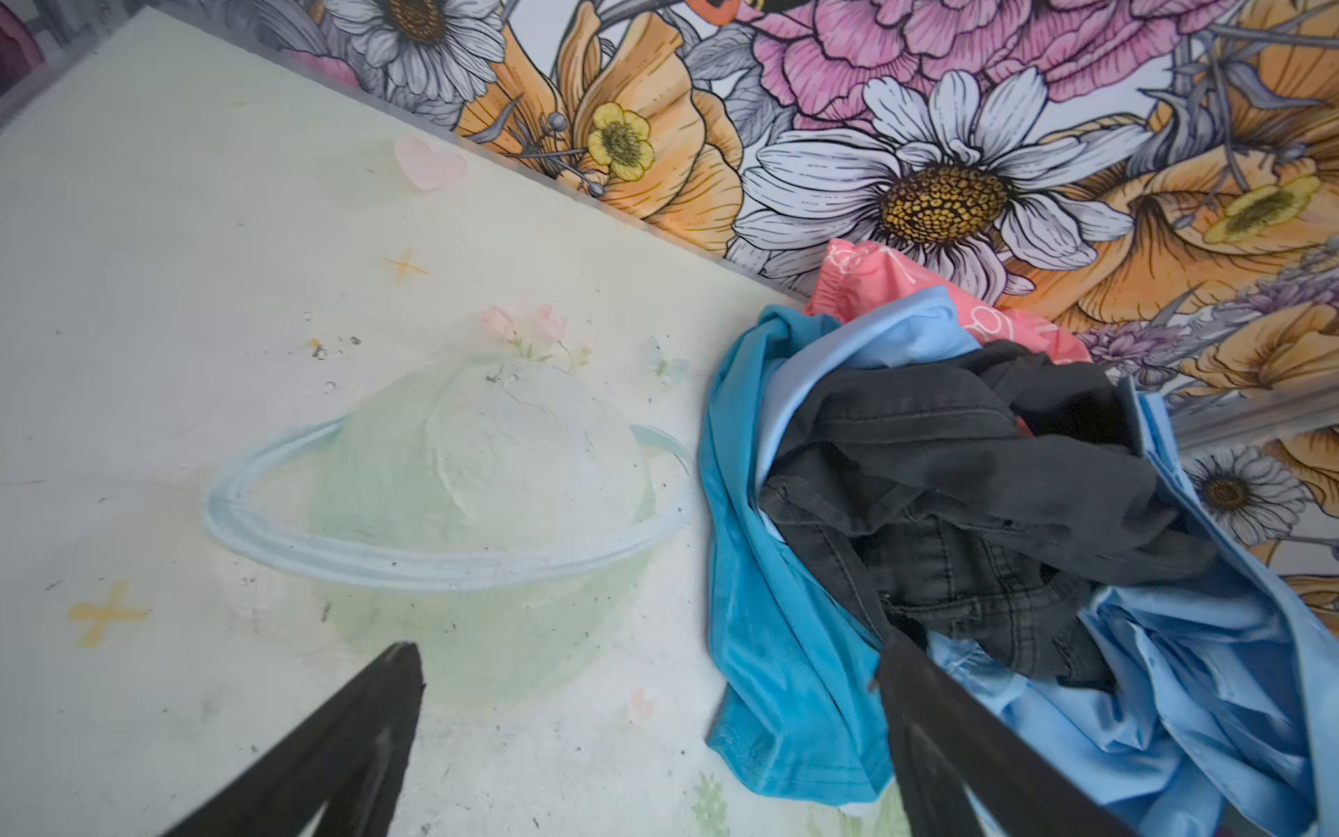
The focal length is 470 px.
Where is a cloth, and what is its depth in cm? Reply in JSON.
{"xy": [959, 524], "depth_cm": 29.6}
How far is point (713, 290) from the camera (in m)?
0.435
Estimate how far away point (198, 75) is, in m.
0.310
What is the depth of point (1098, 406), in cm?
34.2
